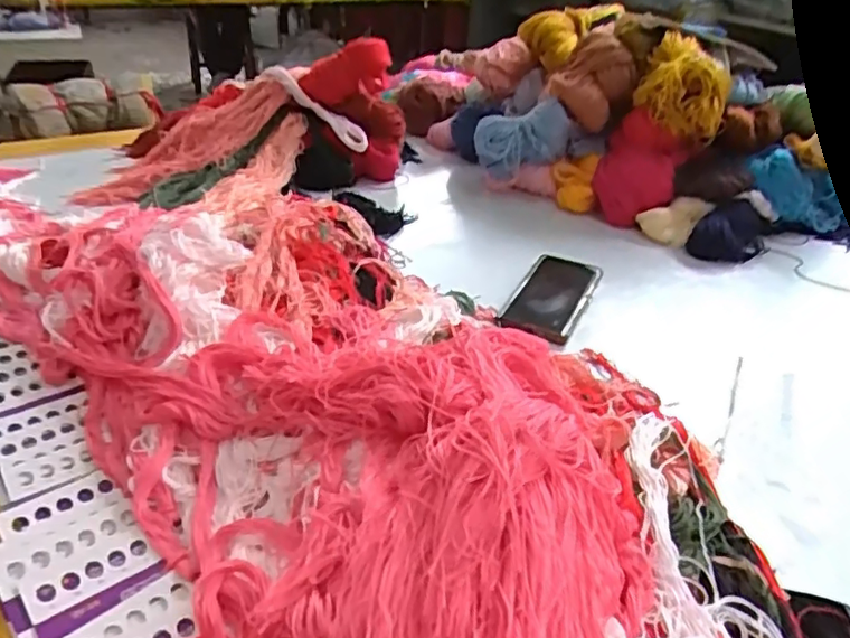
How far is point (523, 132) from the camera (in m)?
0.924
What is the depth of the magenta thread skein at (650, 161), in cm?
90.9
